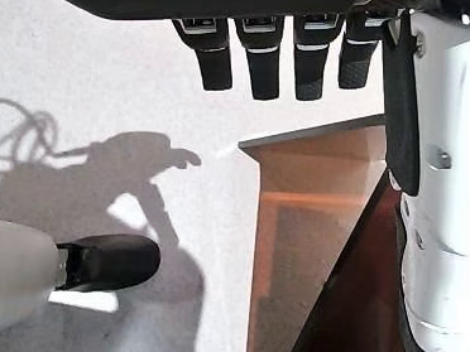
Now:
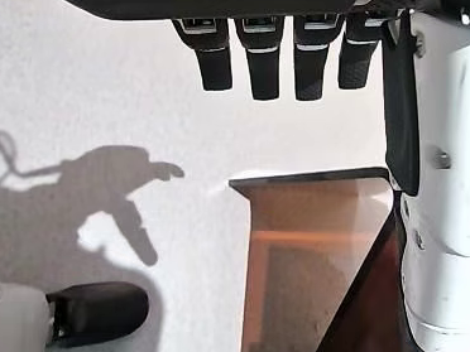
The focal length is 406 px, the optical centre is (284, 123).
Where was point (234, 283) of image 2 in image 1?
[244, 240]
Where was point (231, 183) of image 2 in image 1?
[241, 145]
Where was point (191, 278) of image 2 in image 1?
[201, 233]
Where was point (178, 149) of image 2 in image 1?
[188, 109]
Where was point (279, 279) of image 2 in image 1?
[289, 238]
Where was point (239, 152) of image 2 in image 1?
[249, 113]
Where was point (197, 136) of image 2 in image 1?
[207, 97]
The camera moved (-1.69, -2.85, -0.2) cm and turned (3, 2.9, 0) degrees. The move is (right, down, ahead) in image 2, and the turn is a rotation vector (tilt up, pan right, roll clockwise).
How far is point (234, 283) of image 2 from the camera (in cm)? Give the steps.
Match in image 1: (244, 240)
Lens distortion: small
Corrected for the turn = (244, 240) rotated by (-3, -2.9, 0) degrees = (222, 264)
Parallax in y = 264 − 283 = -19 px
Pixels from centre = 264 − 123 = 141 px
Depth = (focal length × move down − pixels from centre × move ahead) / parallax = (406 × (-2.85) − 141 × (-0.2)) / (-19) = (-1157.1 − (-28.2)) / (-19) = -1128.9 / (-19) = 59.4 cm
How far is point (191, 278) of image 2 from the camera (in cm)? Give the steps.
Match in image 1: (201, 233)
Lens distortion: small
Corrected for the turn = (201, 233) rotated by (-3, -2.9, 0) degrees = (178, 258)
Parallax in y = 258 − 278 = -20 px
Pixels from centre = 258 − 123 = 135 px
Depth = (focal length × move down − pixels from centre × move ahead) / parallax = (406 × (-2.85) − 135 × (-0.2)) / (-20) = (-1157.1 − (-27)) / (-20) = -1130.1 / (-20) = 56.5 cm
